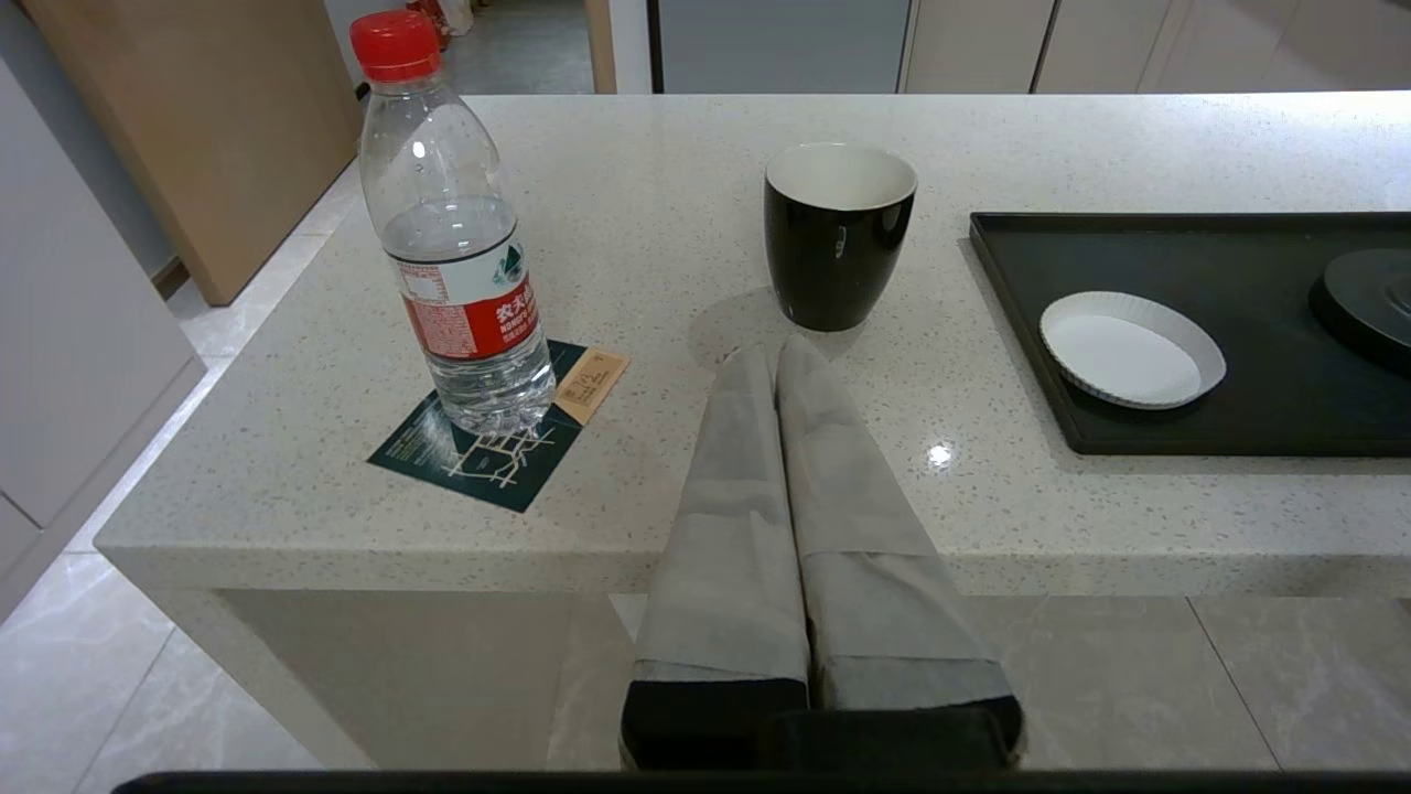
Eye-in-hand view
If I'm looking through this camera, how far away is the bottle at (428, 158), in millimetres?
302 millimetres

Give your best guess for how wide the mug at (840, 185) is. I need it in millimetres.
82 millimetres

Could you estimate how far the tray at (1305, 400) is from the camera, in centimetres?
42.2 centimetres

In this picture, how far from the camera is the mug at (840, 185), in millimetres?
479 millimetres

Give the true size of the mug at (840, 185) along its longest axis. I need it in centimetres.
12.3 centimetres

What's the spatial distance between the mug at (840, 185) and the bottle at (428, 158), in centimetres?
27.5 centimetres

